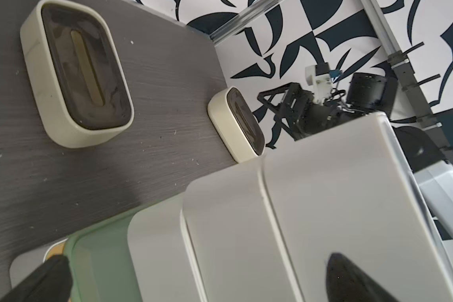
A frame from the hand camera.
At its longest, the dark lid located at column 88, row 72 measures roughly 18.1 centimetres.
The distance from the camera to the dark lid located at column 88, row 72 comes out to 38.6 centimetres.
